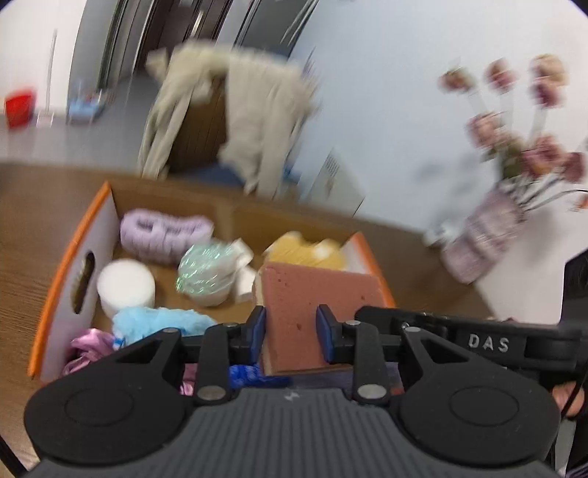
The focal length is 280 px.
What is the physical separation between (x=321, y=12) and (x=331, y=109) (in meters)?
1.25

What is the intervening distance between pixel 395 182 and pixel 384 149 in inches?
6.52

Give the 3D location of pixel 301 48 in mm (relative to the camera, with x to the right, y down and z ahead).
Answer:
(79, -1758, 2007)

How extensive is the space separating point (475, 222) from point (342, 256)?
1.312ft

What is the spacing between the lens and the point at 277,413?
0.05 m

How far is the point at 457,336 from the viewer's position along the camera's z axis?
0.11 meters

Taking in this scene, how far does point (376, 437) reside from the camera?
4.3 centimetres

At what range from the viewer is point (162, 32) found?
2.83m

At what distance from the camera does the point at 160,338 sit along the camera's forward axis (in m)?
0.09

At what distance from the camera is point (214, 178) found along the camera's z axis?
79.9 centimetres

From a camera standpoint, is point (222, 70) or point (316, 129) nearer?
point (222, 70)

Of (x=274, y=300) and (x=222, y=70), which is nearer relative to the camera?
(x=274, y=300)

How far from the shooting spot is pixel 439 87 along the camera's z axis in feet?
2.49

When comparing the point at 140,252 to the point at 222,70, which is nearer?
the point at 140,252

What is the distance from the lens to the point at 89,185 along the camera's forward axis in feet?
1.08

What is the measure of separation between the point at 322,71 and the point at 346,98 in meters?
0.50

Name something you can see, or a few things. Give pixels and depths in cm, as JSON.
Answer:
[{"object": "white roll", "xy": [125, 286], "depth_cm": 21.9}, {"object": "lilac plush", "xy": [165, 231], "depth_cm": 26.2}, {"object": "beige coat", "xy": [235, 121], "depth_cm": 82.4}, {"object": "shiny green puff", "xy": [206, 272], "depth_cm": 25.5}, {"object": "reddish-brown sponge block", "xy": [308, 309], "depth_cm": 15.9}]

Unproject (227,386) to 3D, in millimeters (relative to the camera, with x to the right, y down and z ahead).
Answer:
(-17, 37, 63)
